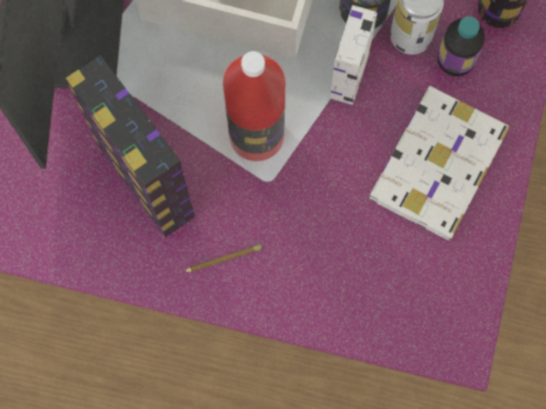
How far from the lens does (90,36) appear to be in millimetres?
1910

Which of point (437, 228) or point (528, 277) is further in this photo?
point (528, 277)

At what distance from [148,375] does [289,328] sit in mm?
747

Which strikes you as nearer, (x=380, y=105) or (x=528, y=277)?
(x=380, y=105)

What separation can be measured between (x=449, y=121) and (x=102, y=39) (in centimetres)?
56.9

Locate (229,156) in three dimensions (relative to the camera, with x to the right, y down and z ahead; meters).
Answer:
(-0.068, -0.076, 1.868)

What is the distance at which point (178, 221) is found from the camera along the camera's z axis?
180.7 centimetres

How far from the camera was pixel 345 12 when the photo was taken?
1.887 metres

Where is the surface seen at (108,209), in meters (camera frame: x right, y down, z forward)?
(-0.256, 0.007, 1.849)

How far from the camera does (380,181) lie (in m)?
1.839

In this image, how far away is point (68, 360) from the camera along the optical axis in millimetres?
2478

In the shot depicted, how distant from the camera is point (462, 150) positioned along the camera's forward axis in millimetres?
1851

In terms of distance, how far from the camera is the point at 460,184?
183.7 cm

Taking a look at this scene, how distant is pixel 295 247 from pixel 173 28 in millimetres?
414

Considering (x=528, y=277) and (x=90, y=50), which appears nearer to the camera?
(x=90, y=50)

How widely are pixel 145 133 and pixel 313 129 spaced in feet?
1.299

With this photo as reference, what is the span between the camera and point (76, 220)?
6.052 feet

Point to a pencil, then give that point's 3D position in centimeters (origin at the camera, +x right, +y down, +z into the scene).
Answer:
(224,258), at (-7.4, 8.3, 182.1)
